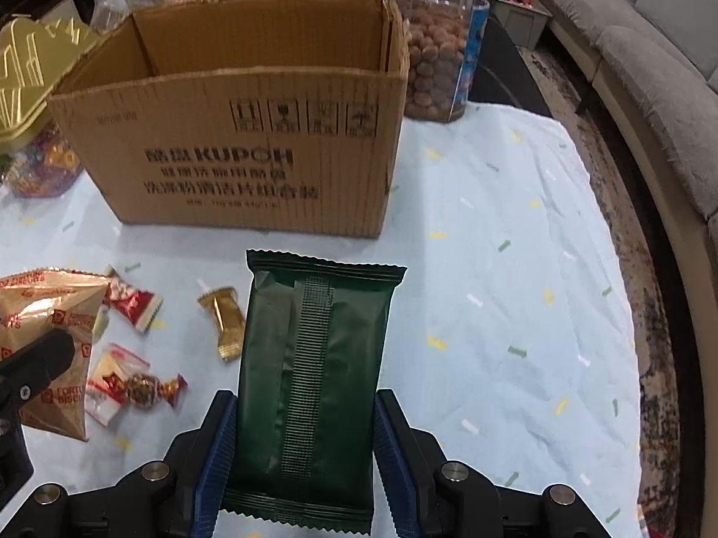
Would the centre of the photo get closer to the gold candy at <221, 300> if the gold candy at <221, 300> were nudged slightly leftward? Answer: no
In a depth map where nearer surfaces are rendered brighter, which of the gold candy at <221, 300> or the dark green packet at <316, 316> would appear brighter? Answer: the dark green packet
If you stood where the camera is, facing the same way, which way, left or right, would you turn your head to look straight at the gold candy at <221, 300>? Answer: left
A robot must reject the incorrect claim about distance to the camera. Which does it reject: the dark green packet at <316, 316> is nearer or the gold candy at <221, 300> is nearer? Answer: the gold candy is nearer
If air were blown at the white cloth at <511, 353> from the outside inward toward the photo's middle, which way would the white cloth at <511, 353> be pushed, left or right? Answer: left
